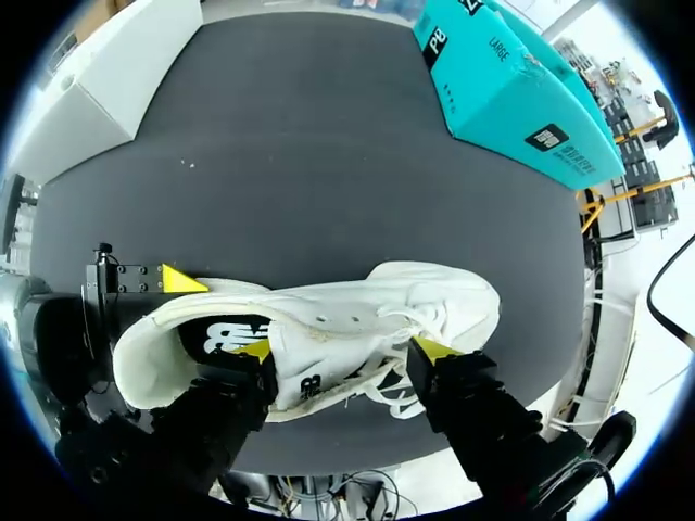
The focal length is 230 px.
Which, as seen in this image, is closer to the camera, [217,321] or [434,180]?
[217,321]

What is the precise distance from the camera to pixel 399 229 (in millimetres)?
214

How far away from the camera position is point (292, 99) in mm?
208

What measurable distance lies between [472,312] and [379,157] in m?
0.171

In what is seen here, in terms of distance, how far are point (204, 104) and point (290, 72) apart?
4.41 inches

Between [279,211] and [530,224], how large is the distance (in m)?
0.330

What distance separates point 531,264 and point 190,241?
0.411 metres

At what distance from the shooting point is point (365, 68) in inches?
9.05

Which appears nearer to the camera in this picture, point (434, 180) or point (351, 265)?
point (351, 265)

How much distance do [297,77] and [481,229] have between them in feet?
0.936

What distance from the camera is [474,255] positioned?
0.750 feet

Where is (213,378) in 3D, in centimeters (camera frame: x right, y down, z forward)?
(-5.5, 4.9, 7.1)

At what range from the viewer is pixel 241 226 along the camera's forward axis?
18.8 centimetres

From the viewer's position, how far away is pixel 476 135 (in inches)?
8.92

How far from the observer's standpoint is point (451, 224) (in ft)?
0.742

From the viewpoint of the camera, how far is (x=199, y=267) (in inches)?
6.97

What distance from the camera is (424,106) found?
0.783 feet

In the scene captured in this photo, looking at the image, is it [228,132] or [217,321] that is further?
[228,132]

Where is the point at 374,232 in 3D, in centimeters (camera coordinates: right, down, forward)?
(2.3, -2.1, 20.9)

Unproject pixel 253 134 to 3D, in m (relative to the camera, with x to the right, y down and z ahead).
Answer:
(-0.097, -0.124, 0.197)

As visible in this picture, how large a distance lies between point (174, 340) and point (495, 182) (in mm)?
376
